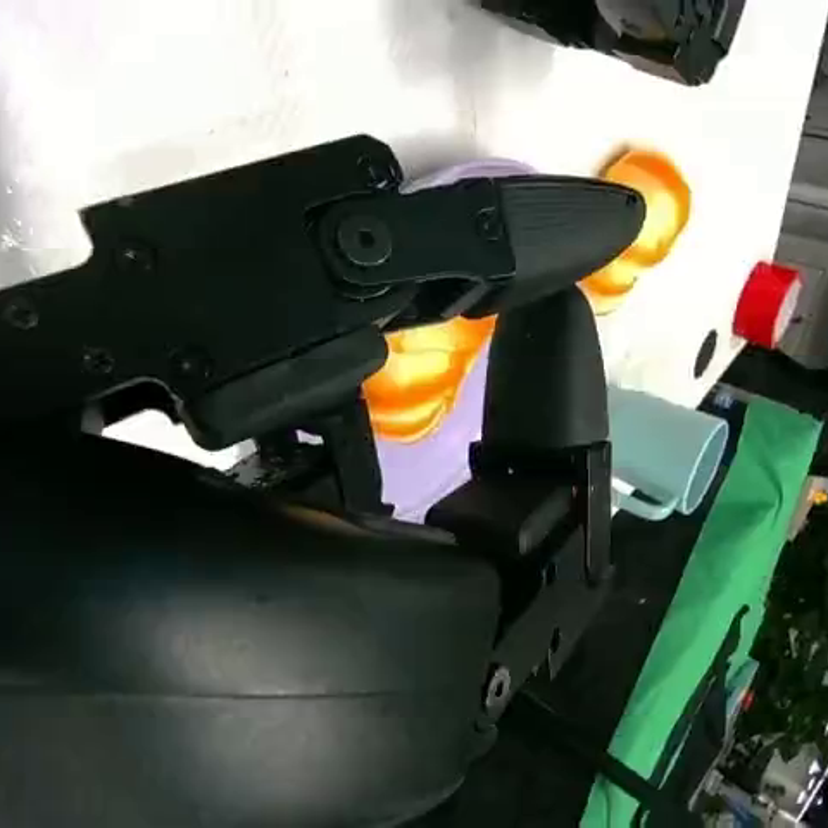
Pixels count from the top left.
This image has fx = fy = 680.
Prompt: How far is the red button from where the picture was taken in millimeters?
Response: approximately 758 mm

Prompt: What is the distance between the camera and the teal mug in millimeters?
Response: approximately 502 mm

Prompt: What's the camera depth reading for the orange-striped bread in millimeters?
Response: approximately 272 mm

